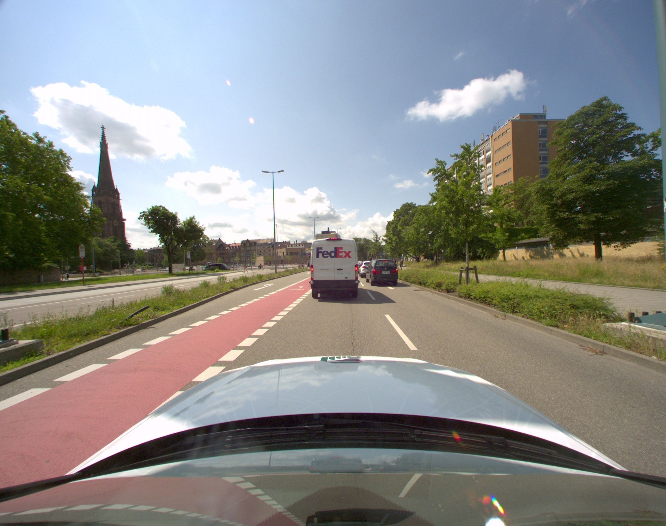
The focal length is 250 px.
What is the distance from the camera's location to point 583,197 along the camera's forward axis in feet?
52.2

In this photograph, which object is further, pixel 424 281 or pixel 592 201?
pixel 592 201

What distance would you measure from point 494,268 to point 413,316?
16061 mm

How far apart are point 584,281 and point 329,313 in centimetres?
1213

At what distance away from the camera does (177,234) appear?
39.7 meters

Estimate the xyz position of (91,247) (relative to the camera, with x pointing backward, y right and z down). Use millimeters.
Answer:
(-39648, -39094, -2202)

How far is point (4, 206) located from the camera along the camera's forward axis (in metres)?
23.4

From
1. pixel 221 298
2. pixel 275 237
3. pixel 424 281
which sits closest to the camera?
pixel 221 298

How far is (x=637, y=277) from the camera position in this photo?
1004cm

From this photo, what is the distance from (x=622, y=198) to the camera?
1507 cm

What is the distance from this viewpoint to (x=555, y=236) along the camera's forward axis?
748 inches

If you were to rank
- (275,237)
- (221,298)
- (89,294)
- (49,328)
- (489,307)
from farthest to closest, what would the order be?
(275,237), (89,294), (221,298), (489,307), (49,328)

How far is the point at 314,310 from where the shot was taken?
26.5 feet

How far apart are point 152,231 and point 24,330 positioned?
40439 mm

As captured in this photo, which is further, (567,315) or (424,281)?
(424,281)

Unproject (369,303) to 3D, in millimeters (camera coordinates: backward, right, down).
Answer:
(-9204, 1161, 1539)

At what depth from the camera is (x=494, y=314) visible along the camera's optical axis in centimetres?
686

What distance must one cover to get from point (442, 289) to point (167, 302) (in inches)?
453

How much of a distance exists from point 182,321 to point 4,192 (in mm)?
32438

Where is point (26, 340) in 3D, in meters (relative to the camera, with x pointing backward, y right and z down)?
(-4.05, -5.06, 1.26)

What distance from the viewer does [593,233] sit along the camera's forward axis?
15.4 metres

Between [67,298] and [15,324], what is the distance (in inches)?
609

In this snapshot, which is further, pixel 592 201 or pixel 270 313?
pixel 592 201
